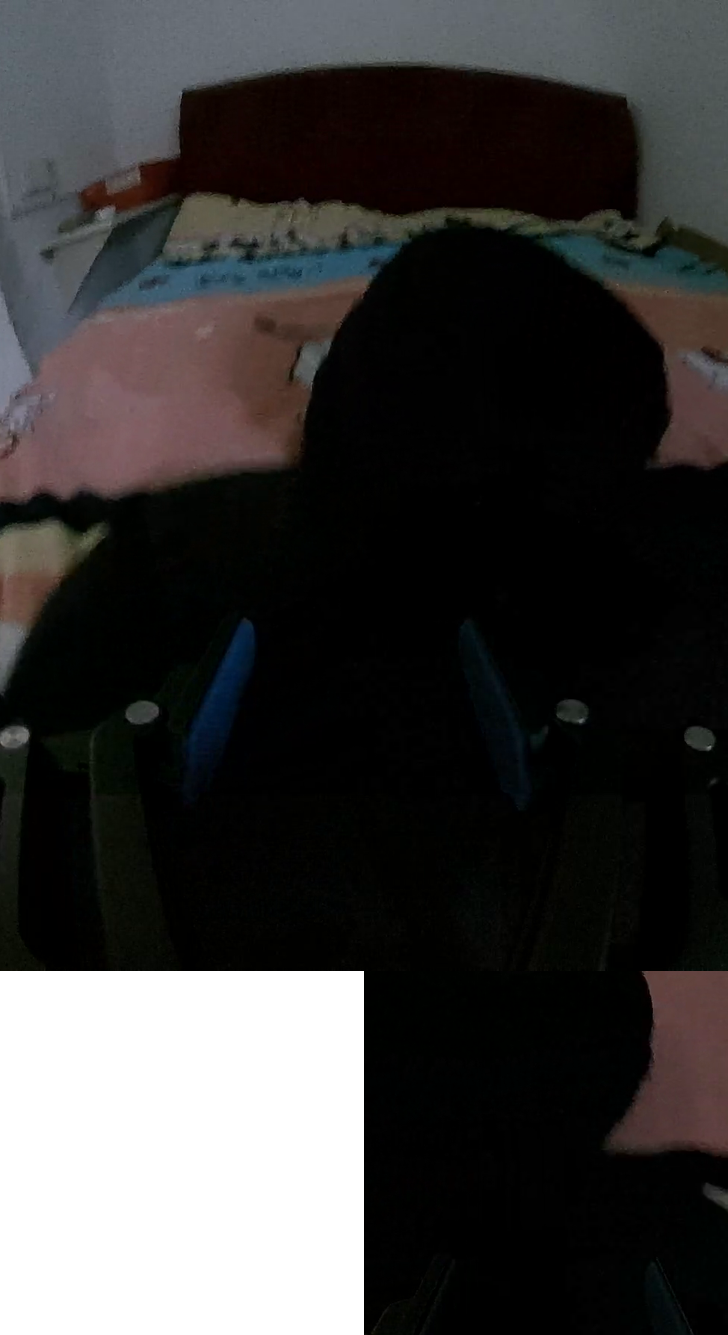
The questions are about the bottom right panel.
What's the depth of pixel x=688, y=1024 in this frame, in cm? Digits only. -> 40.1
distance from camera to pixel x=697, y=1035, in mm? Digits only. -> 386
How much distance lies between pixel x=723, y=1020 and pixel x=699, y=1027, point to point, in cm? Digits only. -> 3.3
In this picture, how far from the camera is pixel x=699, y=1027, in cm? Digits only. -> 39.4
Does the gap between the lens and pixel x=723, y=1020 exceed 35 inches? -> nope
